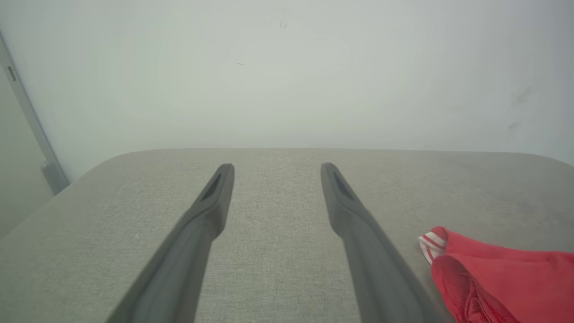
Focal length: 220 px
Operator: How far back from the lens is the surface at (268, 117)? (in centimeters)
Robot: I'd estimate 63.7 centimeters.
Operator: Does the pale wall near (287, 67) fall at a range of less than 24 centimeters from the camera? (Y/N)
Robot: N.
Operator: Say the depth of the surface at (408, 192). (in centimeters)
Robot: Its depth is about 34.2 centimeters.
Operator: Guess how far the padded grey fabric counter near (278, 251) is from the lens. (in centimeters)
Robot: About 24.5 centimeters.
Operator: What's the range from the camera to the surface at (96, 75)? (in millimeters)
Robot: 573 millimeters.
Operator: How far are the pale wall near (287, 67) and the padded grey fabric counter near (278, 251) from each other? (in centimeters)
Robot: About 46.9 centimeters.
